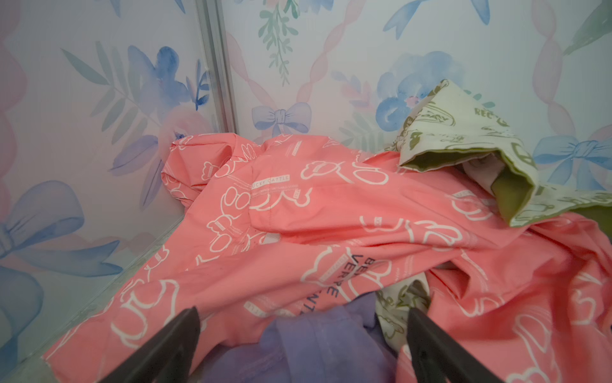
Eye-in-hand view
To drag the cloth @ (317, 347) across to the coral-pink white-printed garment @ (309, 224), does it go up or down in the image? up
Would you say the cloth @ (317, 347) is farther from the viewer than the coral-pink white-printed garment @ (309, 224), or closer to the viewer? closer
